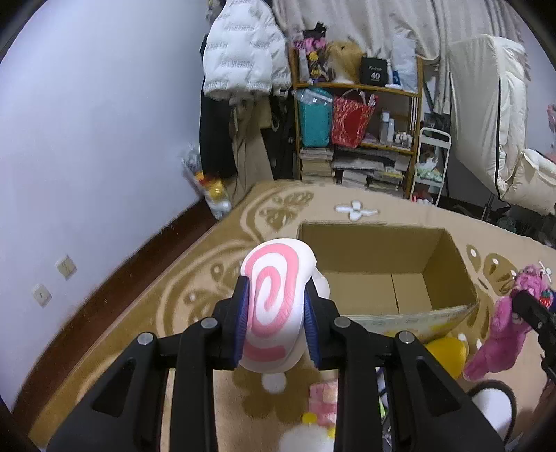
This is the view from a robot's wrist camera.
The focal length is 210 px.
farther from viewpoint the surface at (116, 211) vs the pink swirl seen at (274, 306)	the surface at (116, 211)
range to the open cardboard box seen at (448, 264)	243 millimetres
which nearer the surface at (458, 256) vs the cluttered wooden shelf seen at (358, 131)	the surface at (458, 256)
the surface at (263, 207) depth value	585 millimetres
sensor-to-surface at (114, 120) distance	700 millimetres
